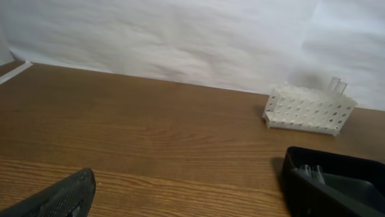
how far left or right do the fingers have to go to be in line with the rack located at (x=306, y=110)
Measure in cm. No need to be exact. right by 27 centimeters
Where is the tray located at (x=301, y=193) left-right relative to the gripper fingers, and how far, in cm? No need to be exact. right by 5 centimeters
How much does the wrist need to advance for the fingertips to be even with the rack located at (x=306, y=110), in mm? about 339 millimeters
